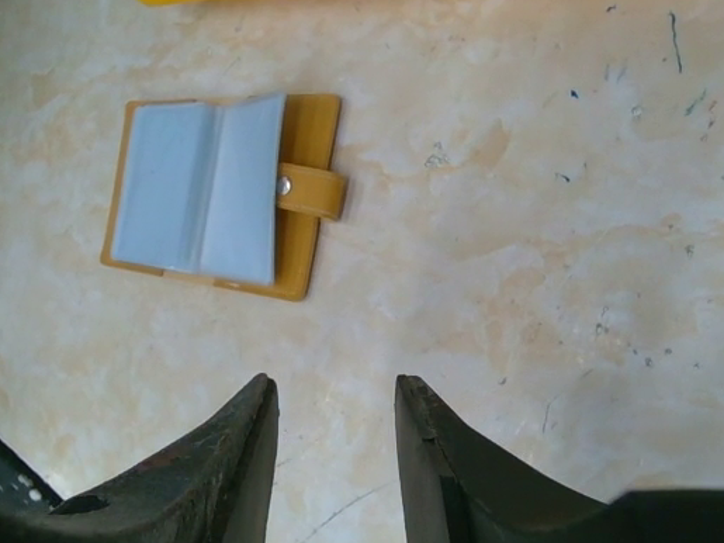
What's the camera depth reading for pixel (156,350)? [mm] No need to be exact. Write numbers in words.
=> three hundred fifty millimetres
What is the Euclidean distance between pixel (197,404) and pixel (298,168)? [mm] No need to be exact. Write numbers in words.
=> one hundred forty-one millimetres
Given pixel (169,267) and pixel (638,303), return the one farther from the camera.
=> pixel (169,267)
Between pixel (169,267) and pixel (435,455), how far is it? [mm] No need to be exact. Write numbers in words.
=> two hundred seventy-five millimetres
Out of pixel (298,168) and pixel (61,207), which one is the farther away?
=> pixel (61,207)
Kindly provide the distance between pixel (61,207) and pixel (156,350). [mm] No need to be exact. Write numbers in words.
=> one hundred forty-one millimetres
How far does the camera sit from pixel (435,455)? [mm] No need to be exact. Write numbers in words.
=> ninety-two millimetres
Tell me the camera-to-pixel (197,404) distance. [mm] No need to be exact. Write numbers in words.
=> three hundred twenty-nine millimetres
